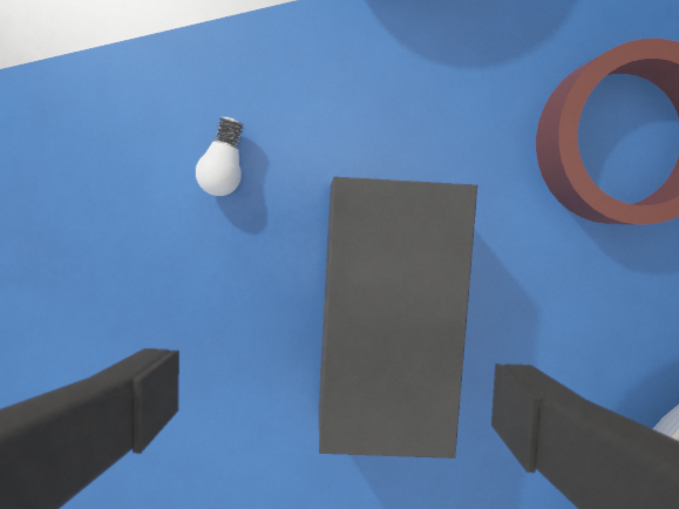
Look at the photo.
Depth of the box seen at (394,317) from the viewer?

20.6 centimetres

What depth does the camera see the spot at (484,279) at?

26.3 centimetres

Distance of the bulb seen at (222,160) from the lens?

22.8 centimetres

How far is the spot at (644,169) away from the box seen at (394,317)?

18.1 centimetres

